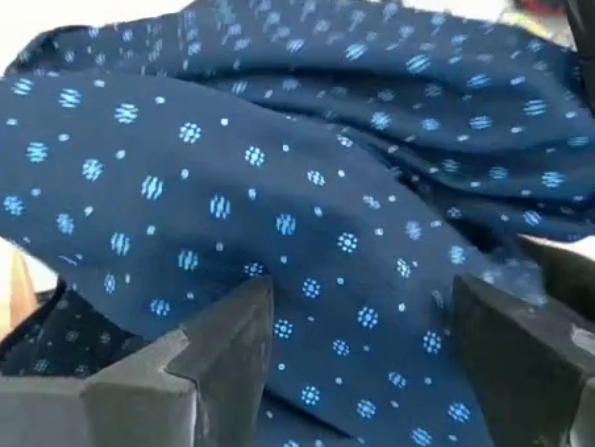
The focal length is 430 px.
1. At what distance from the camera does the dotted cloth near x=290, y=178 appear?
Around 110 mm
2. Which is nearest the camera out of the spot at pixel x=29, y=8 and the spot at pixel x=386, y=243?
The spot at pixel x=386, y=243
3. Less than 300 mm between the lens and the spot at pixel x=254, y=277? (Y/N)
Y
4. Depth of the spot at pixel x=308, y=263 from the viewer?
Around 110 mm
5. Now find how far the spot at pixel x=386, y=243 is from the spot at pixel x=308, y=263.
Around 21 mm
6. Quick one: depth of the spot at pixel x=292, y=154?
Around 114 mm
